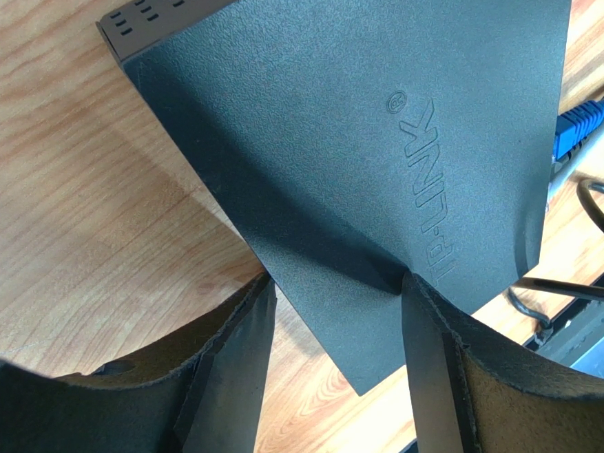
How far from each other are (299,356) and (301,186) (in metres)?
0.111

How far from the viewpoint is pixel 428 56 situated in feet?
0.305

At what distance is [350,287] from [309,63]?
71mm

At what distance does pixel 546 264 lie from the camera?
0.868ft

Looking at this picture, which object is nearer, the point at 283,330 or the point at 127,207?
the point at 127,207

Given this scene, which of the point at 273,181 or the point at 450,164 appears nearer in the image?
the point at 273,181

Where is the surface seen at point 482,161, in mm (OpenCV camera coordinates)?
(52, -19, 125)

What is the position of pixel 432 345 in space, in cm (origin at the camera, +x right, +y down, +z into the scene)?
(2.9, 2.6, 9.6)

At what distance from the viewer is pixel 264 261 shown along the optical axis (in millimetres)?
110

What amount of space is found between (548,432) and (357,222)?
0.243ft

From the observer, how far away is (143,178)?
11.0cm

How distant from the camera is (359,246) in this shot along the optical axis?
0.123m

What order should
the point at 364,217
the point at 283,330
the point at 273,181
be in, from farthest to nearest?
the point at 283,330 → the point at 364,217 → the point at 273,181

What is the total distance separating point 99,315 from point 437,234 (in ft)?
0.332

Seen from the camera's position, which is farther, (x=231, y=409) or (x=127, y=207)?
(x=127, y=207)

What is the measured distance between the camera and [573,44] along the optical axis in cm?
15.4

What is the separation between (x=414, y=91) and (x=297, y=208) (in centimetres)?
3.7

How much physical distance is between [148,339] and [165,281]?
0.078 ft

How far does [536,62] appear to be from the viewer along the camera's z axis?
0.111 metres

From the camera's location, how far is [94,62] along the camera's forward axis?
0.298 ft

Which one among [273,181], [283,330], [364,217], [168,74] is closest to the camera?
[168,74]

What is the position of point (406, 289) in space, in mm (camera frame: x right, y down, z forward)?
(32, 19, 134)

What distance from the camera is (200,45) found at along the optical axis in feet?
0.239
